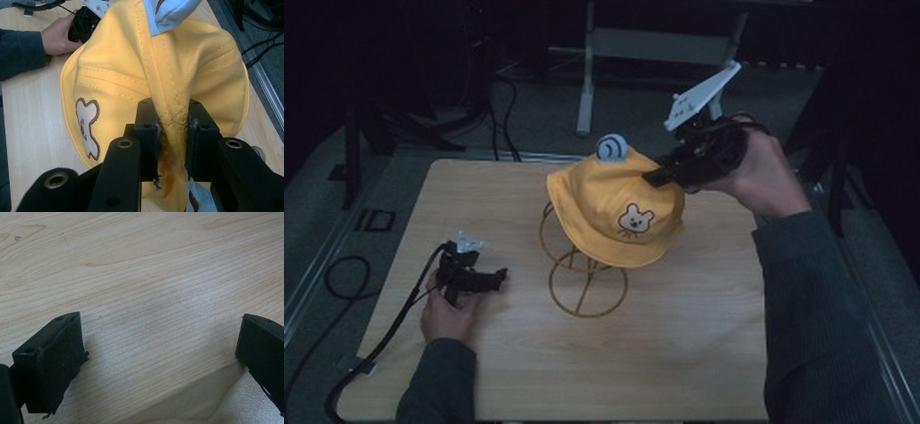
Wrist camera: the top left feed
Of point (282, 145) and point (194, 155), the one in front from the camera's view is point (194, 155).
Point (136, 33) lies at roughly 8.9 centimetres from the camera.
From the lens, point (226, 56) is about 12.5 centimetres away.
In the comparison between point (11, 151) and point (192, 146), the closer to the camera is point (192, 146).
